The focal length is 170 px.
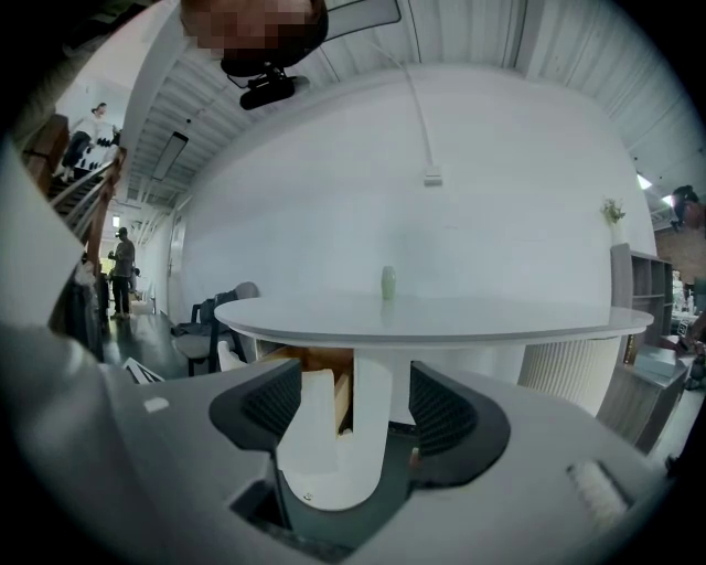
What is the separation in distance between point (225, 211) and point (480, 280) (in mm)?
1981

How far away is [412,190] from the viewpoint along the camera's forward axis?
718 mm

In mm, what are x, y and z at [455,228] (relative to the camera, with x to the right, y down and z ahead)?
(441, -226, 653)

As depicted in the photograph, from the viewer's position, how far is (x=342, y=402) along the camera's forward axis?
0.292 meters

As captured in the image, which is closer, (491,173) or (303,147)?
(491,173)

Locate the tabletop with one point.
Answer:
(463, 320)

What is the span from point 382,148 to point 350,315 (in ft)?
3.044

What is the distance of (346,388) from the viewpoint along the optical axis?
0.309m

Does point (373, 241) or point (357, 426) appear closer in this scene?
point (357, 426)

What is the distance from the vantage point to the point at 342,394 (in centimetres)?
29.2

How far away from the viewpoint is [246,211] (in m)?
1.133

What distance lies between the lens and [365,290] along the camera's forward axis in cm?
78.6

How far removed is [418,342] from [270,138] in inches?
71.28

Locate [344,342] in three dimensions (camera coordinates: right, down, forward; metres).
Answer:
(-0.013, 0.080, 0.203)

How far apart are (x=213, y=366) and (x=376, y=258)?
100.5 centimetres

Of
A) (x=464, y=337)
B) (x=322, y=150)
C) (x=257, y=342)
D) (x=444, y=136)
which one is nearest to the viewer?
(x=464, y=337)

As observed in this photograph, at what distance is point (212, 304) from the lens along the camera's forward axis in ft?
3.191

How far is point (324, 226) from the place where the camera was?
0.873 m
